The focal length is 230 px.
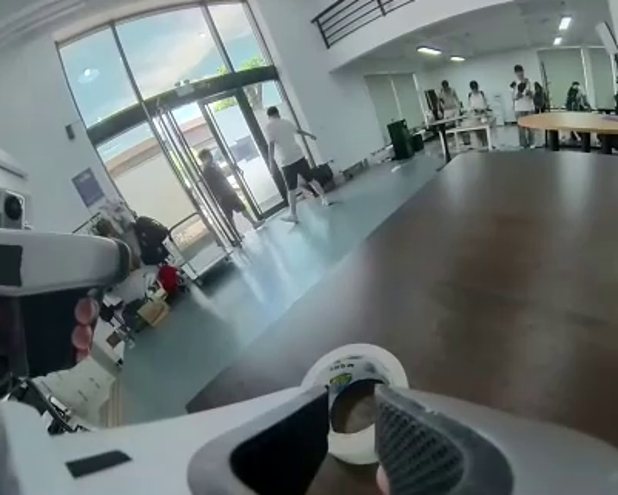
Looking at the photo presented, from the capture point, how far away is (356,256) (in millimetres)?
426

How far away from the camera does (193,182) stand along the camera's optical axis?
118.74 inches

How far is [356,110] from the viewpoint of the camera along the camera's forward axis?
4.48 meters

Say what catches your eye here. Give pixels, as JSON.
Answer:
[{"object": "tape roll", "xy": [355, 377]}]

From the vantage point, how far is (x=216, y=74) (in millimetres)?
3161

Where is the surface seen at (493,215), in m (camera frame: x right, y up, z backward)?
(0.340, 0.069, -0.351)

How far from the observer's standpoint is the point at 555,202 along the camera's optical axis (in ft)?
0.96

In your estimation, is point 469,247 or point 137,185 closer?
point 469,247

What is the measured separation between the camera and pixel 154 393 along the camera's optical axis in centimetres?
143.1

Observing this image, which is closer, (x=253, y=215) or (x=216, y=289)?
(x=216, y=289)

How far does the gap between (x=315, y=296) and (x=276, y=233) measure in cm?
288.0

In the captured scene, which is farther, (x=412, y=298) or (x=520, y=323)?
(x=412, y=298)

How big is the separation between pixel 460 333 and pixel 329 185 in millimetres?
4122

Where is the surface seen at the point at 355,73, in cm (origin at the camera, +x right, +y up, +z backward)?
(84.4, 371.8, -431.3)

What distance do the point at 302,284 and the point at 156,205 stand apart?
8.270ft

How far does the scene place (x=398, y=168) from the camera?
384.7cm

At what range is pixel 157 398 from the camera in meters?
1.38

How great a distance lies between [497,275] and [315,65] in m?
4.93
